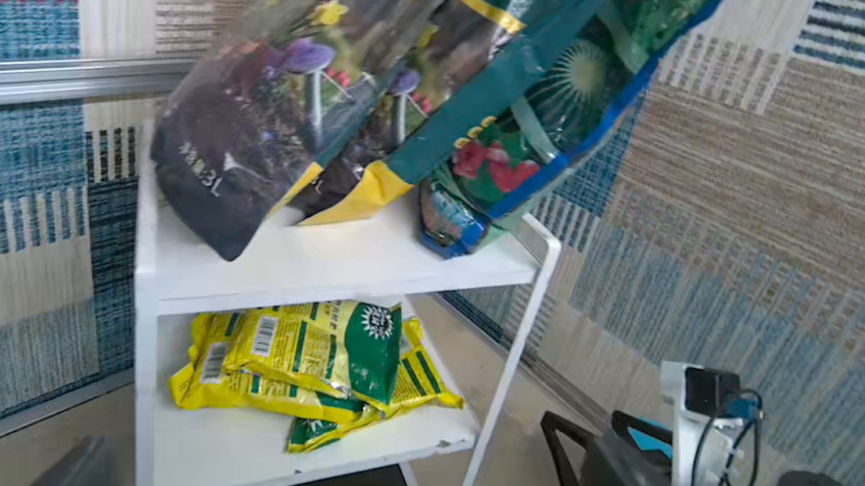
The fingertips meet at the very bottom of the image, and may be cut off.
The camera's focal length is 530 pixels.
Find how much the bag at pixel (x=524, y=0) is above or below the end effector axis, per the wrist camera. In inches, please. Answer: 1.1in up.
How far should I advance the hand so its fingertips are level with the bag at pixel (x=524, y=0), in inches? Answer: 10.2in.
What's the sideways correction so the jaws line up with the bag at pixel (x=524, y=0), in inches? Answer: 4.0in to the right.
